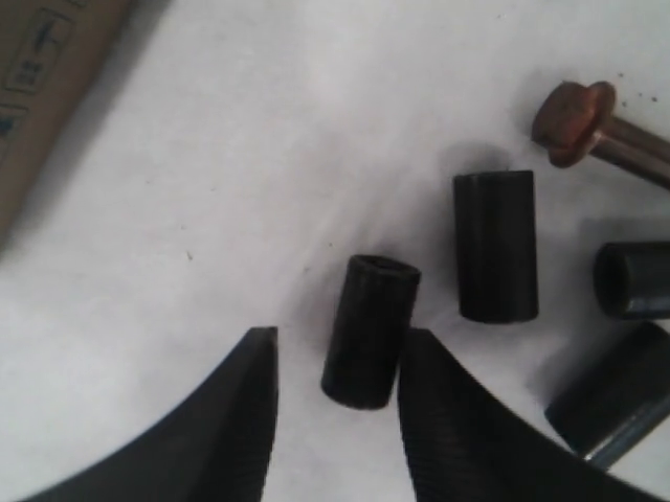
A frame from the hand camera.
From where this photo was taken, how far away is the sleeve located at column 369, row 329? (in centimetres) It's roughly 10.9 cm from the lens.
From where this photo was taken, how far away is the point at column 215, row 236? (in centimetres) It's roughly 13.0 cm from the lens.
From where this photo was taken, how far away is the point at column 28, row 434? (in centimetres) It's roughly 13.8 cm from the lens.
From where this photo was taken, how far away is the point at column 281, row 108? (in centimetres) It's roughly 12.7 cm from the lens.
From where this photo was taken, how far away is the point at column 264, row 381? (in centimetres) It's roughly 9.9 cm from the lens.
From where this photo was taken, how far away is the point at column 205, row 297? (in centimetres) It's roughly 13.2 cm from the lens.
